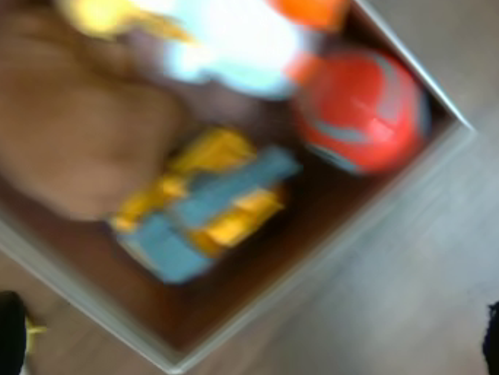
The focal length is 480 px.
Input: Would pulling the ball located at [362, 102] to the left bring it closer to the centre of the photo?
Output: yes
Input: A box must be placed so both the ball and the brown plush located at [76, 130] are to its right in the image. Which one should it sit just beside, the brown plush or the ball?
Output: the brown plush
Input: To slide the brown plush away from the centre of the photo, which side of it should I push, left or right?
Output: right
